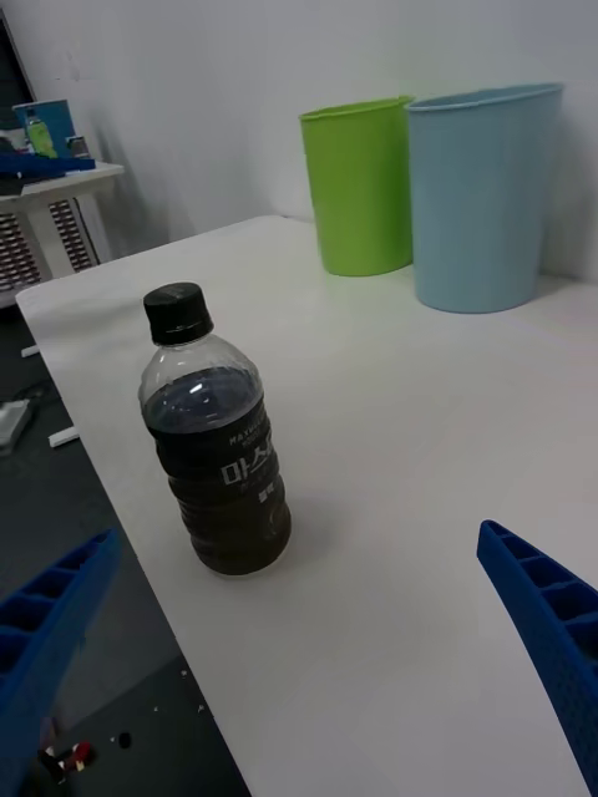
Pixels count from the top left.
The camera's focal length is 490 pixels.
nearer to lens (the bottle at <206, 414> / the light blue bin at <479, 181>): bottle
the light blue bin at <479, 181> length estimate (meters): 0.263
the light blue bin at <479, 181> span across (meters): 0.143
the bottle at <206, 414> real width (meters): 0.063
